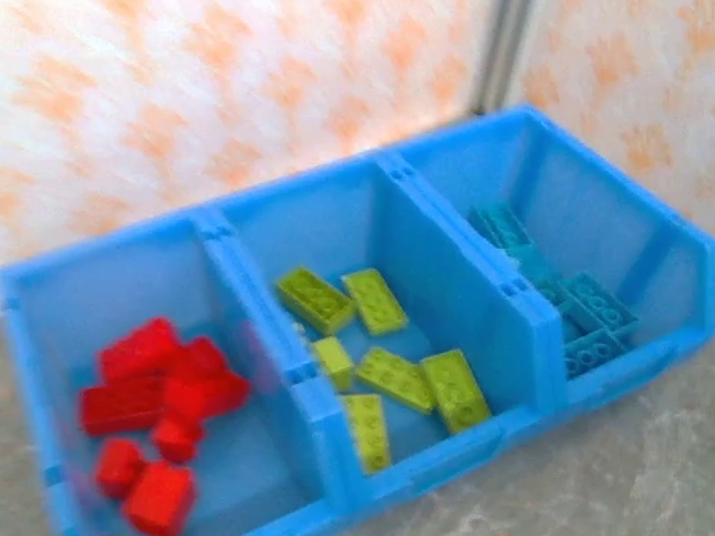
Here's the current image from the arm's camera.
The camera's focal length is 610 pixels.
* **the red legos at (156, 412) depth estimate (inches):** 17.3
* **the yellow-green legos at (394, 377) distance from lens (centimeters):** 46.5
